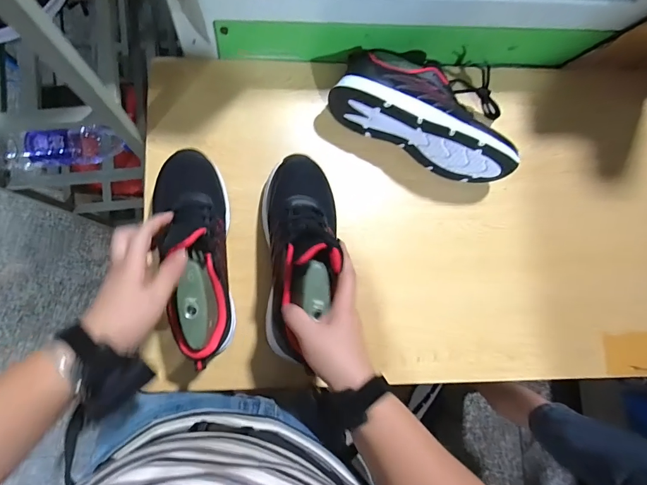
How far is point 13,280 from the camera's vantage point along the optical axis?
1.12m

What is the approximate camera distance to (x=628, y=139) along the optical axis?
2.123 ft

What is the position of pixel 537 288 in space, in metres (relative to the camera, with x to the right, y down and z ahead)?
(0.322, 0.070, 0.614)

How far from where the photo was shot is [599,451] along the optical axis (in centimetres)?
72.4

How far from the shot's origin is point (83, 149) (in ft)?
2.00

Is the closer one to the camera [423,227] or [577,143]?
[423,227]

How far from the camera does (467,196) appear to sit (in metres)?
0.59

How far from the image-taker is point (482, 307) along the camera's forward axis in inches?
22.95

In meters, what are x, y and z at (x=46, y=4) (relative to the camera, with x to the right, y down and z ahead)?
(-0.315, -0.270, 0.396)

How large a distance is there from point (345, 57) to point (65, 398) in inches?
21.26

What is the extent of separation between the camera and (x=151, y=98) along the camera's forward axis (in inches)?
20.37

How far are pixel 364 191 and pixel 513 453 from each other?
1254 mm

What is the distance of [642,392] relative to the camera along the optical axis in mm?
1157

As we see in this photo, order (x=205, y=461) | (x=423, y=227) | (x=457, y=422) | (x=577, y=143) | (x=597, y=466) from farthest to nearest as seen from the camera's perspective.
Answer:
(x=457, y=422), (x=597, y=466), (x=577, y=143), (x=423, y=227), (x=205, y=461)

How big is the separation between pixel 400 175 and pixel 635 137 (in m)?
0.39

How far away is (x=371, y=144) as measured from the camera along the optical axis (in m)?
0.58

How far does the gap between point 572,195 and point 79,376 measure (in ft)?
2.35

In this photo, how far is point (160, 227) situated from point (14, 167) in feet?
1.38

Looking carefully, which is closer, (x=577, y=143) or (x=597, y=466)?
(x=577, y=143)

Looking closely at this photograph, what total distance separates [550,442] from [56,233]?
1463 millimetres

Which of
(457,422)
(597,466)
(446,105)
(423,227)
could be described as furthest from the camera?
(457,422)

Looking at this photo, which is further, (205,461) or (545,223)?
(545,223)

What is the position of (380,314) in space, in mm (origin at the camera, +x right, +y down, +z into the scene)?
(79, 104, 558)
